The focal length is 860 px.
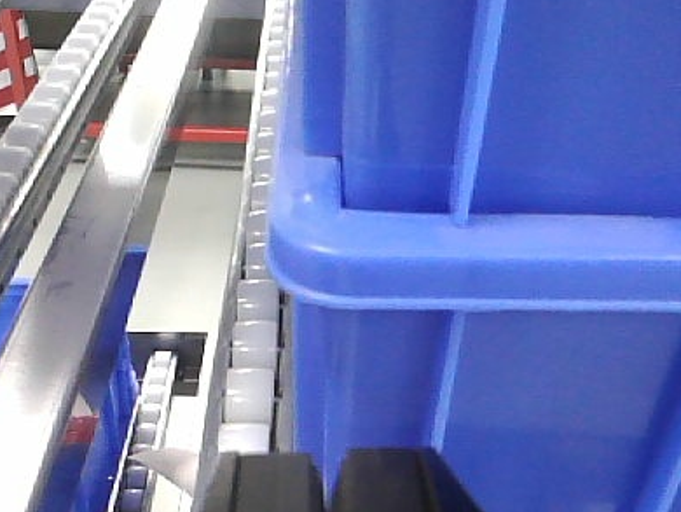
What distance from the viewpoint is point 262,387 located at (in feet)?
1.42

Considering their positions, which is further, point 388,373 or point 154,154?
point 154,154

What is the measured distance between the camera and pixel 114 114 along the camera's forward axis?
614 millimetres

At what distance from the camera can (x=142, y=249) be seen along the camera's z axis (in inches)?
20.31

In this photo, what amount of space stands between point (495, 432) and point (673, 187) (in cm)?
8.2

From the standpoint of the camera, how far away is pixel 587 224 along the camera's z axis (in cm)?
20.5

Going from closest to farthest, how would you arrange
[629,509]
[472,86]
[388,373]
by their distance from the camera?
1. [472,86]
2. [388,373]
3. [629,509]

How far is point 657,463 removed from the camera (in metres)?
0.25

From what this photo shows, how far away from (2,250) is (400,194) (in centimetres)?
41.1

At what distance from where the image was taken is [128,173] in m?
0.55

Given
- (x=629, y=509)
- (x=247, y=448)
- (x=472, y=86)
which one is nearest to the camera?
(x=472, y=86)

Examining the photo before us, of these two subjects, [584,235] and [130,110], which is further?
[130,110]

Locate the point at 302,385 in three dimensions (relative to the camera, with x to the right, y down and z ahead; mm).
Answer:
(-11, 38, 251)

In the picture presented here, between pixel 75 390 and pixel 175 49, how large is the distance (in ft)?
1.37

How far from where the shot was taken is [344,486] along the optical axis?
0.329 feet

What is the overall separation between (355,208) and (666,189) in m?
0.07

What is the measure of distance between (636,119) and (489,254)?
0.05 m

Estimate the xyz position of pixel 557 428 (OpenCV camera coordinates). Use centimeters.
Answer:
(6.0, 4.8, 24.2)

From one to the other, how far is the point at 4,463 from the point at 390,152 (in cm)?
22.2

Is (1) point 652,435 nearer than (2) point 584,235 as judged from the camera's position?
No

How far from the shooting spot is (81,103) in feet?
2.45

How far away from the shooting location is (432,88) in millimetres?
195

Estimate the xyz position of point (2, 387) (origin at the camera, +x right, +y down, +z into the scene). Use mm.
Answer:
(-147, 57, 372)
